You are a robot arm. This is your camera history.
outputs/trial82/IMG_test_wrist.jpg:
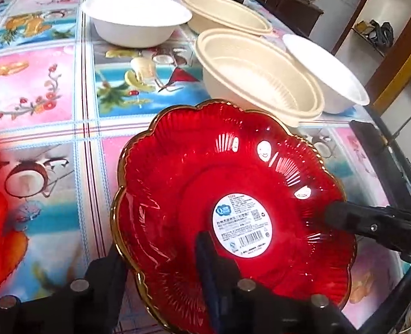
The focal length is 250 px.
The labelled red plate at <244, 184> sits 6.9 inches from the camera.
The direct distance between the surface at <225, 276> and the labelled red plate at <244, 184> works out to 3.7 inches.
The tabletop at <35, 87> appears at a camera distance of 7.2 inches.
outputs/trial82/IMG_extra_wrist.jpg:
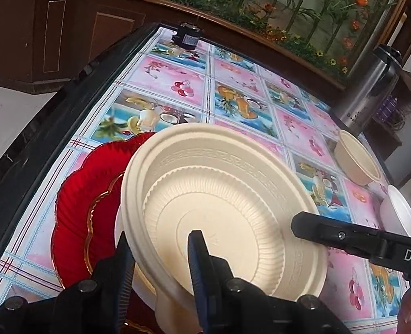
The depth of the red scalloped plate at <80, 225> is 5.8 inches.
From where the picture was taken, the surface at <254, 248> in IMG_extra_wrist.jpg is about 6.9 inches away.
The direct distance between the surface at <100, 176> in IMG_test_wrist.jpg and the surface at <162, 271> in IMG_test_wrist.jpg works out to 3.2 inches.
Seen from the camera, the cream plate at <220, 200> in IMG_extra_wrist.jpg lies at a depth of 7.4 inches.
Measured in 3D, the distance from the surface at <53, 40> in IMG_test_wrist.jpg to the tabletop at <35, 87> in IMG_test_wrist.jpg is 4.0 inches.
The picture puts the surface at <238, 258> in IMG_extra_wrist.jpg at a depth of 6.5 inches.
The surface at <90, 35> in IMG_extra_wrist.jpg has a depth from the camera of 46.3 inches.
